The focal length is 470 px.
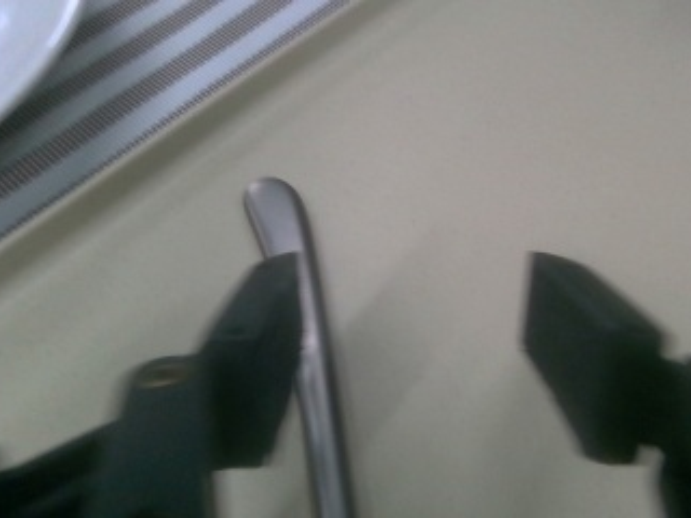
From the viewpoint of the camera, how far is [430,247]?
0.15 meters

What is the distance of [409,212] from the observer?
0.525 ft

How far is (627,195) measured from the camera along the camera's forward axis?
0.17 m

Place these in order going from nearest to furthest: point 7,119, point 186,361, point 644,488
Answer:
point 186,361 < point 644,488 < point 7,119

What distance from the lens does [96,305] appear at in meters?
0.14

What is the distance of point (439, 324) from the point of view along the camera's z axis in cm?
14.3

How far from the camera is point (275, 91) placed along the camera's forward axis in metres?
0.18

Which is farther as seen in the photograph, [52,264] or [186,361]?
[52,264]

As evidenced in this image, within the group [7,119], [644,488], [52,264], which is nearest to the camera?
[644,488]

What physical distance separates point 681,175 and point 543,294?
0.13 meters

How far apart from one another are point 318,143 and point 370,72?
0.04 meters

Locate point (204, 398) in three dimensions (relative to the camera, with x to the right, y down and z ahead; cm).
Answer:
(-1.8, 1.8, 6.2)

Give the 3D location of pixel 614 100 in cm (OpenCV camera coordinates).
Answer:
(11.0, -6.5, 18.5)

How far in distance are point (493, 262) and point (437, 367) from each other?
1.61 inches

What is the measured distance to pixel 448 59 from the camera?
0.19 metres

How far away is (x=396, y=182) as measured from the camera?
16.5 centimetres

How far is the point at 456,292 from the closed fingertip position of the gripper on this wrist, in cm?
4.0

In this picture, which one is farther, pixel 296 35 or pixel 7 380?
pixel 296 35

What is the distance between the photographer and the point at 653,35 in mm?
203

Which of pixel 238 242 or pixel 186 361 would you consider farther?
pixel 238 242

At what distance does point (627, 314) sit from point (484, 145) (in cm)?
11.4

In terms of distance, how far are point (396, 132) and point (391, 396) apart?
9.6 cm

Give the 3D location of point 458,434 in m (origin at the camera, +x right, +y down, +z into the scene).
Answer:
(0.032, 0.049, 0.129)

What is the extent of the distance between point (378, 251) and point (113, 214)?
8.7 centimetres

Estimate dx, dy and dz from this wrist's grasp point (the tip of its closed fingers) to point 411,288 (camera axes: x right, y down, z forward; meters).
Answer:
(0.006, 0.002, 0.035)

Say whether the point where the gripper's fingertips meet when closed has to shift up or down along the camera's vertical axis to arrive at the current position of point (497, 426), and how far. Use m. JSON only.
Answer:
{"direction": "down", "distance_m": 0.040}

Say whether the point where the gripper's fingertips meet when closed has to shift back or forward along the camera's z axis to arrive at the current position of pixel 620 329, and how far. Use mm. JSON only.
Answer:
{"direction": "back", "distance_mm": 45}
